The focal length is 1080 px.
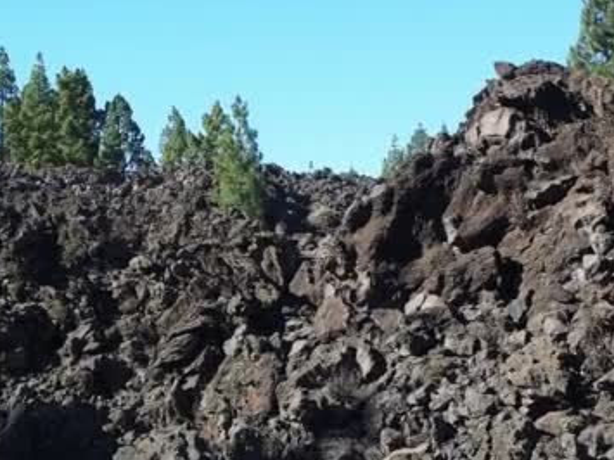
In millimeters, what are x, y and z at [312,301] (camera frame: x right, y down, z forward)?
(176, 2427, 36645)

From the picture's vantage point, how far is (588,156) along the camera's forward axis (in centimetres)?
3229

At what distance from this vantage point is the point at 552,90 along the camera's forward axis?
35.6m

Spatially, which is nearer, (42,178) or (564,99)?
(564,99)

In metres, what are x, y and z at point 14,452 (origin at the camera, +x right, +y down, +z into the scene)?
(-6.38, 4.85, 23.68)

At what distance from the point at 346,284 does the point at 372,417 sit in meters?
7.95

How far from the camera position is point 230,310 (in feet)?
114

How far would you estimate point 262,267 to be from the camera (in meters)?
39.4

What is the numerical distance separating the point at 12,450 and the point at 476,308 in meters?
14.0

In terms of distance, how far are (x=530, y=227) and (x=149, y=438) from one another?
1523 cm

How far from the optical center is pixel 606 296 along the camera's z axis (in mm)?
26830

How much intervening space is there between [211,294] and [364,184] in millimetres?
27514

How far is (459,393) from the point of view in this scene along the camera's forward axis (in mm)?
27375

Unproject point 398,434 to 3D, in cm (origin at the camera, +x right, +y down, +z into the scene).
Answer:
(223, 497, 2627)

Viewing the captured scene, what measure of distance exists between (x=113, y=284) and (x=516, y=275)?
16.2 metres

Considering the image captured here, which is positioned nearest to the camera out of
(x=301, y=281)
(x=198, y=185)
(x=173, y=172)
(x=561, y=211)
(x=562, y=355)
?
(x=562, y=355)

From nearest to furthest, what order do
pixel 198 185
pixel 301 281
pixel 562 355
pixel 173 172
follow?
pixel 562 355
pixel 301 281
pixel 198 185
pixel 173 172

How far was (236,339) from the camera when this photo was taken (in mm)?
32532

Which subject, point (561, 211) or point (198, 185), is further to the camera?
point (198, 185)

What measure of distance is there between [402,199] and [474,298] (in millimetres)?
4580

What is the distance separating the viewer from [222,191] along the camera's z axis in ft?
161

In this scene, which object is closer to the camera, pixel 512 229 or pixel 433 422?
pixel 433 422

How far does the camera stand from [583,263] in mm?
29458
